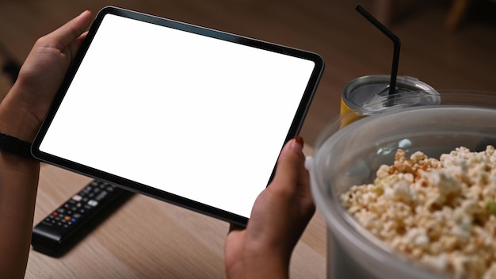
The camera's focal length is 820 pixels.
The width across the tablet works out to 26.4 centimeters.
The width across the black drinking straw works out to 0.7 centimeters.
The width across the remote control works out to 4.4 centimeters.
